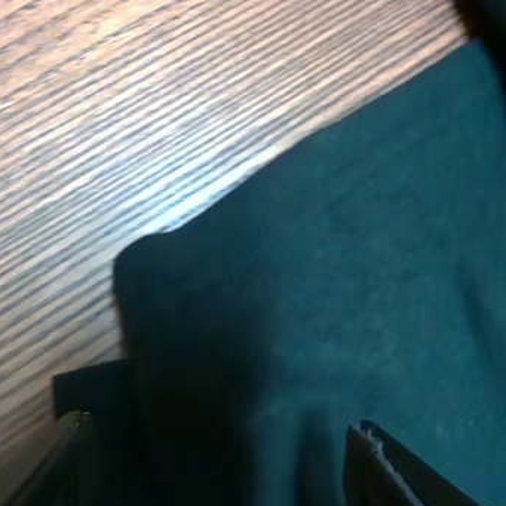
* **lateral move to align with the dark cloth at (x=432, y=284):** 6.3 centimeters to the right
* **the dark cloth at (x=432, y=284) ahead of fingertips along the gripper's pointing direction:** 5.7 centimeters
